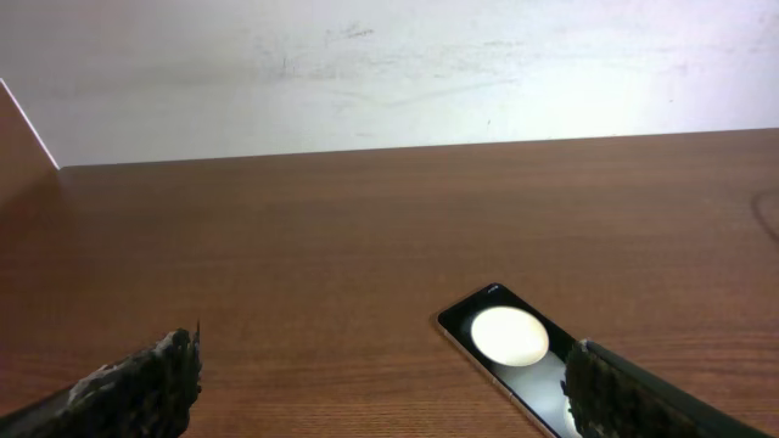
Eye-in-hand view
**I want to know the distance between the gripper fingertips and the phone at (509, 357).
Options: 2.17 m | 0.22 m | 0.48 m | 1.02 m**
0.22 m

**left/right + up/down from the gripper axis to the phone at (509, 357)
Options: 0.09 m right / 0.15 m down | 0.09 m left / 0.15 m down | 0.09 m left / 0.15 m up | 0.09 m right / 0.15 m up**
0.09 m right / 0.15 m down

